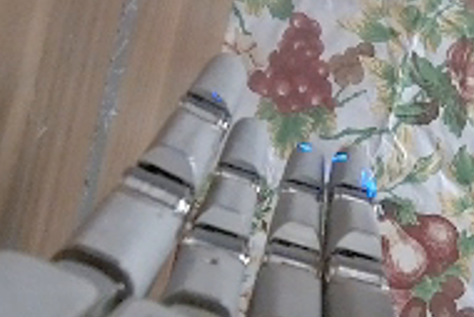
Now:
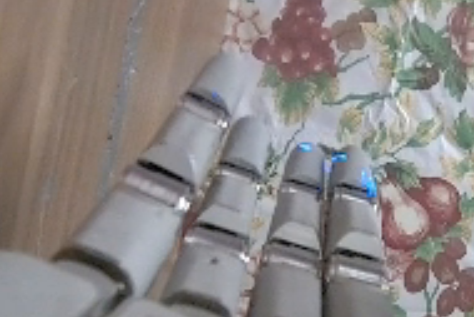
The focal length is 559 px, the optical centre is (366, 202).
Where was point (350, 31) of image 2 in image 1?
[348, 65]
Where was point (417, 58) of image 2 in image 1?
[416, 93]
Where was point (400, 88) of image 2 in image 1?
[398, 123]
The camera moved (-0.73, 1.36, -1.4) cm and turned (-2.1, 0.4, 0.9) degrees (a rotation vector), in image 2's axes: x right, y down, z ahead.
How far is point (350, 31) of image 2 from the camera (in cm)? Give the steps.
Same point in image 1: (348, 65)
Lens distortion: small, but non-square pixels can throw off triangulation
Depth by eye ≈ 55.6 cm
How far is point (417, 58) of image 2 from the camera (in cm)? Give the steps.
Same point in image 1: (416, 93)
Lens distortion: small, but non-square pixels can throw off triangulation
Depth by eye ≈ 56.7 cm
